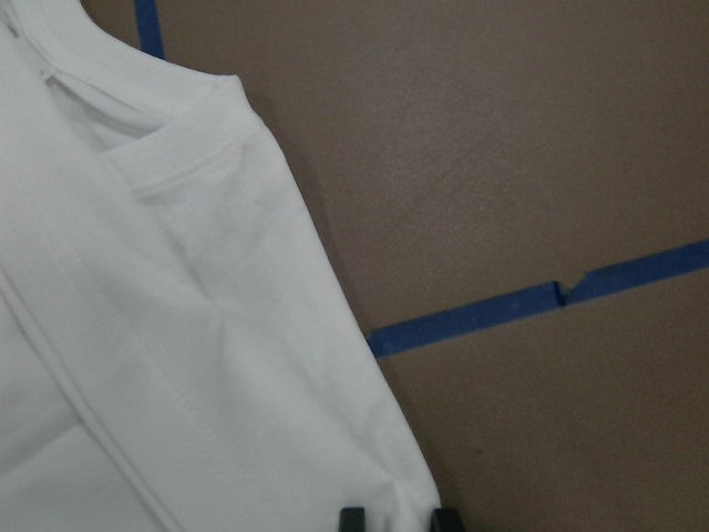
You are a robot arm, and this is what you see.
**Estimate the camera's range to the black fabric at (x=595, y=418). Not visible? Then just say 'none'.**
none

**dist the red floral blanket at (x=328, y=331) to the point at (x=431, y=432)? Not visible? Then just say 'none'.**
none

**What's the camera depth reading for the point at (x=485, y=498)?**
16.1 centimetres

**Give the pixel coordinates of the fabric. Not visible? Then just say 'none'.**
(x=165, y=333)

